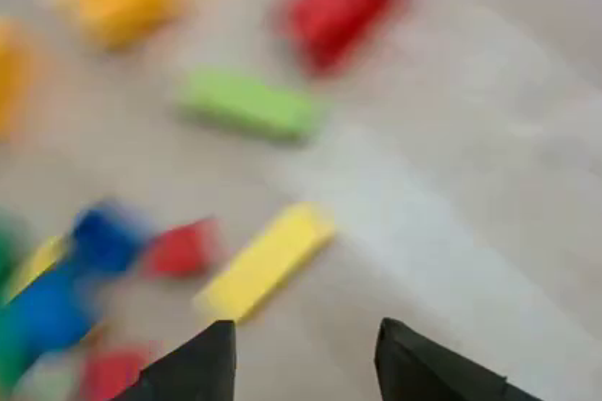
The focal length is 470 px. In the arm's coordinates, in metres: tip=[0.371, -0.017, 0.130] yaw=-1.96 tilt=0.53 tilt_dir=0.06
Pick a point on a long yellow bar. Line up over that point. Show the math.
Long yellow bar: at (265, 261)
Going straight down, the gripper lands at: (350, 322)
Error right in the picture ≈ -0.043 m
Error up in the picture ≈ 0.031 m
Picture right, in the arm's axes = (cos(yaw), sin(yaw)) = (cos(-1.96), sin(-1.96)) = (-0.379, -0.925)
Picture up, in the arm's axes = (-sin(yaw), cos(yaw)) = (0.925, -0.379)
Move = error right × picture right + error up × picture up = -0.043 × (-0.379, -0.925) + 0.031 × (0.925, -0.379) = (0.045, 0.028) m
Goal = tip + move = (0.371, -0.017) + (0.045, 0.028) = (0.416, 0.011) m
Distance to move = √(0.045² + 0.028²) = 0.053 m
Lined up to begin with (within 0.02 m)? 0.053 ≥ 0.02, so no
